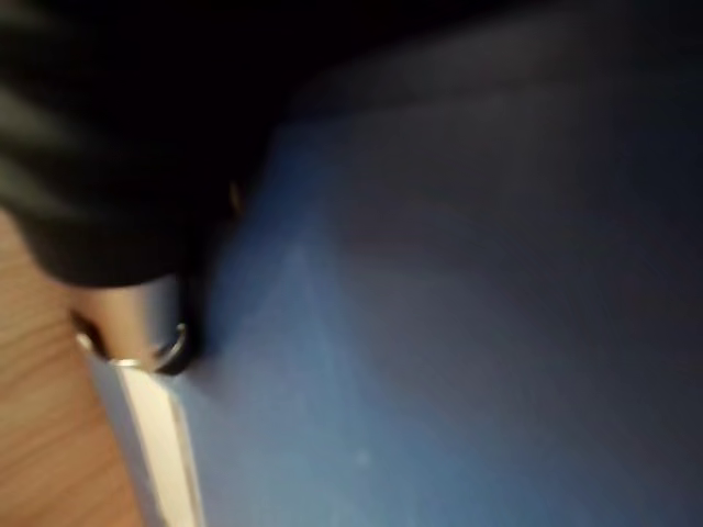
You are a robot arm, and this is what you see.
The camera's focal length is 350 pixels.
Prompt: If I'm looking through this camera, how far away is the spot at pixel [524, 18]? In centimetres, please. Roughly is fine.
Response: 7 cm or so.

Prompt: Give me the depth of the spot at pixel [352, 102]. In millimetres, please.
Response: Somewhere near 89 mm.

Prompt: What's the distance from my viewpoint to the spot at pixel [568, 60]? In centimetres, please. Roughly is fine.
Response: It's roughly 7 cm from the lens.

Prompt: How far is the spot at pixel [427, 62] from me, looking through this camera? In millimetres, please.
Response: Close to 77 mm.

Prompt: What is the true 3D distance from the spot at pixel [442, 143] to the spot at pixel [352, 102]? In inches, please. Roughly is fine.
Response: It's about 1 in.

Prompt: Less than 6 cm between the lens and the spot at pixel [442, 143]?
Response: No.

